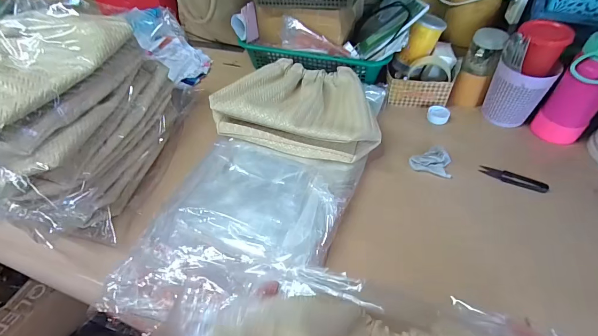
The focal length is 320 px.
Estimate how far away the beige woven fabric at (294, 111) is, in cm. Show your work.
Edges: (208, 98), (377, 121)
Actual size ≈ 33.0 cm
Size in the image = √((377 − 208)² + (121 − 98)²) = 171 px
Depth = focal length × actual size ÷ size in the image = 320 × 33.0 ÷ 171 = 61.8 cm
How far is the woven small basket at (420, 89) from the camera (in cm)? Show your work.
Edges: (386, 81), (455, 81)
Actual size ≈ 14.6 cm
Size in the image = 455 − 386 = 69 px
Depth = focal length × actual size ÷ size in the image = 320 × 14.6 ÷ 69 = 67.7 cm
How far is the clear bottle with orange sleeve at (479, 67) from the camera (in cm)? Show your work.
Edges: (494, 27), (462, 106)
Actual size ≈ 17.1 cm
Size in the image = √((494 − 462)² + (106 − 27)²) = 85 px
Depth = focal length × actual size ÷ size in the image = 320 × 17.1 ÷ 85 = 64.4 cm
